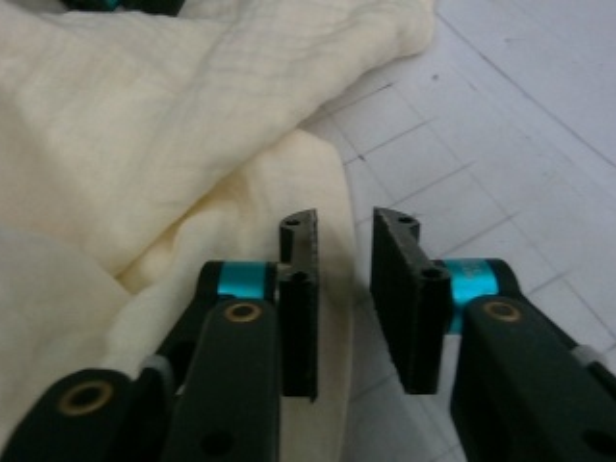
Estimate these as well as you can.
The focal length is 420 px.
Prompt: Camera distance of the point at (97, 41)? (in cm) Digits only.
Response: 12.1

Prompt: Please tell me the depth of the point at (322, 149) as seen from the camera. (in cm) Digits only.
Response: 11.1

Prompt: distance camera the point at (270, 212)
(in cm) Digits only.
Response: 10.1

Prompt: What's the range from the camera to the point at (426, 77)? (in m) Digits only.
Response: 0.139

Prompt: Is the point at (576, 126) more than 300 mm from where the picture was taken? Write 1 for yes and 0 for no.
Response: 0

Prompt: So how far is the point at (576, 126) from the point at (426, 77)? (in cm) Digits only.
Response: 4.7

